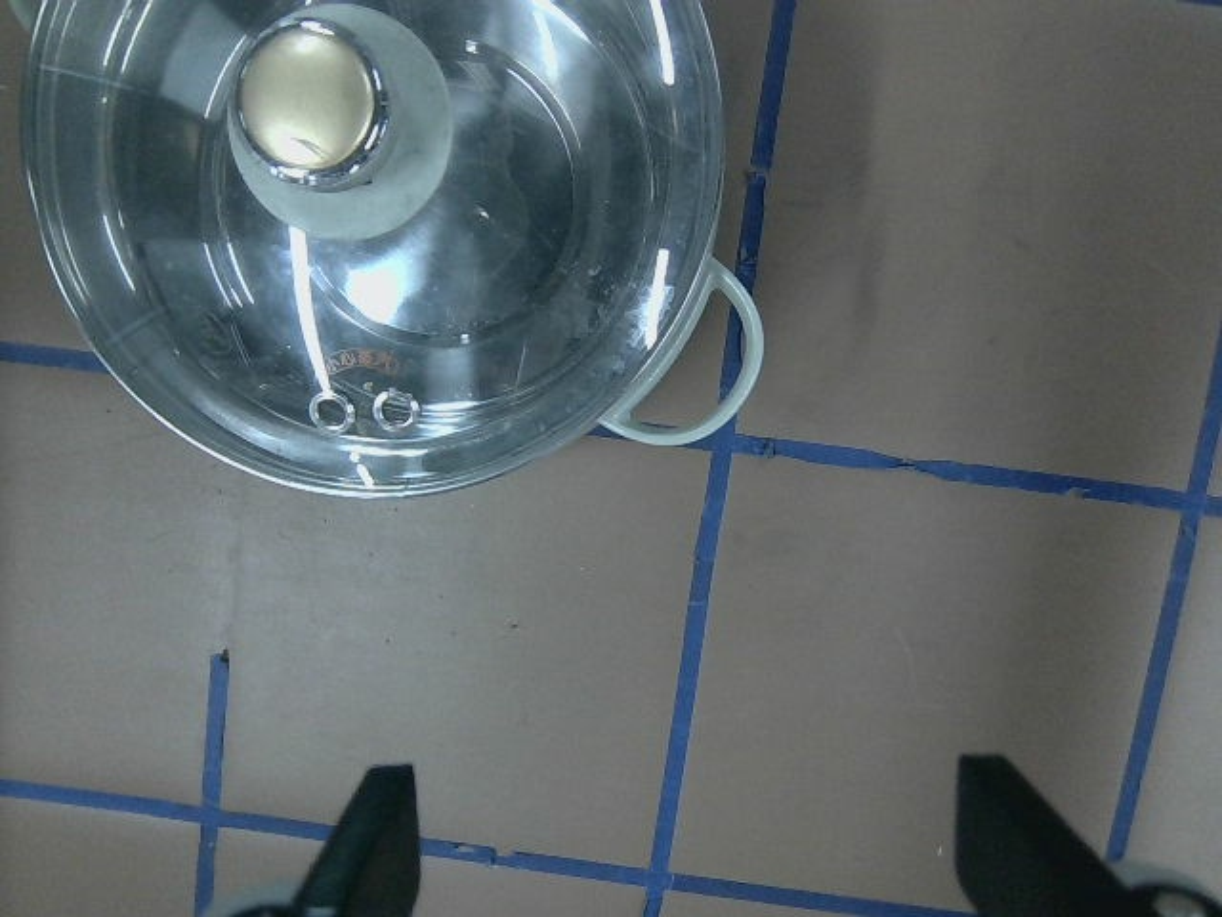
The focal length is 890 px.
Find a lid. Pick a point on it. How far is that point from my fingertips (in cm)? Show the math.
Where the fingertips would meet: at (680, 778), depth ≈ 16.0 cm
Lid: at (388, 310), depth ≈ 38.4 cm
Forward = object depth − fingertip depth = 38.4 − 16.0 = 22.4 cm
Right of the fingertips ≈ -11.0 cm
Down from the fingertips ≈ -12.2 cm
Straight-line distance = √(forward² + right² + down²) = √(22.4² + (-11.0)² + (-12.2)²) = 27.8 cm
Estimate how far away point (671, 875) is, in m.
0.478
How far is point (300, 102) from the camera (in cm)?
24.5
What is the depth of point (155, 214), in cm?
35.0
